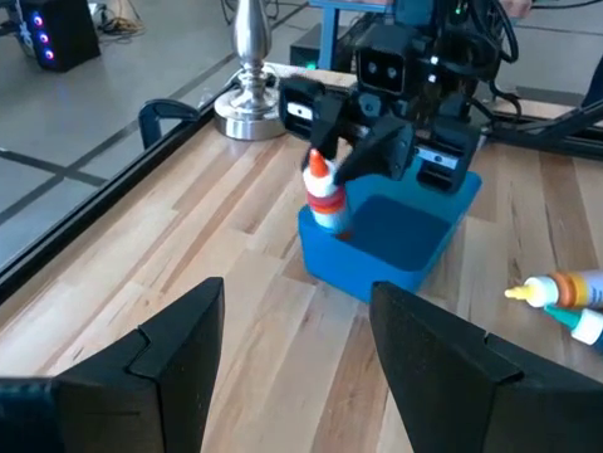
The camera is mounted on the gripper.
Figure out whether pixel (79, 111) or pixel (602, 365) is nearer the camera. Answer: pixel (602, 365)
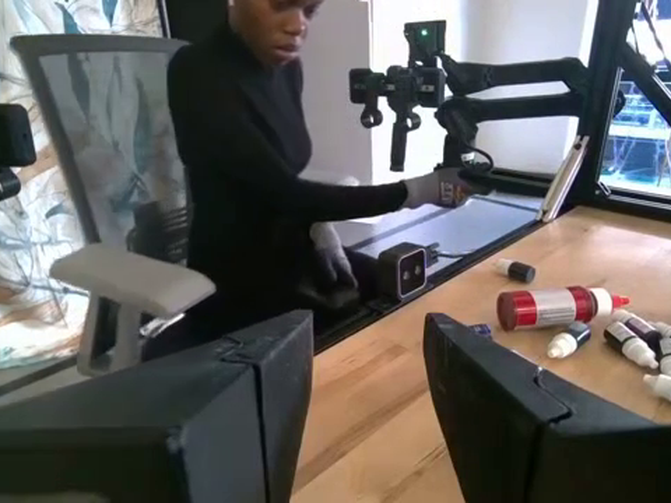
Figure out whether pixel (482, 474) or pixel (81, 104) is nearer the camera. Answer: pixel (482, 474)
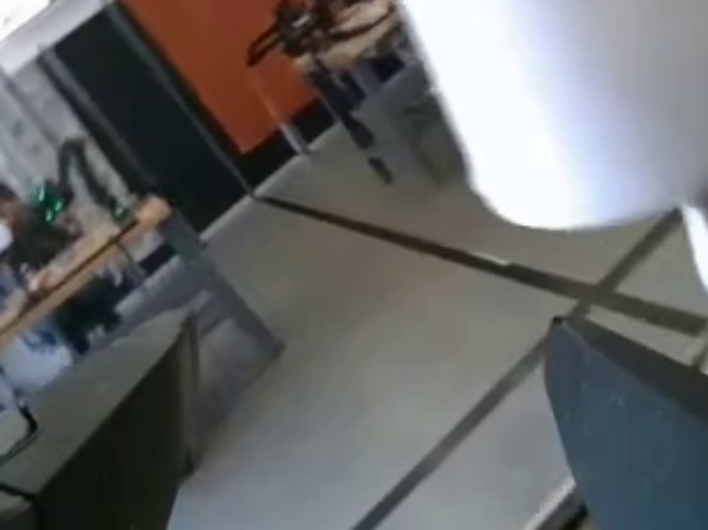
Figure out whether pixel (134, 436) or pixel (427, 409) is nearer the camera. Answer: pixel (134, 436)
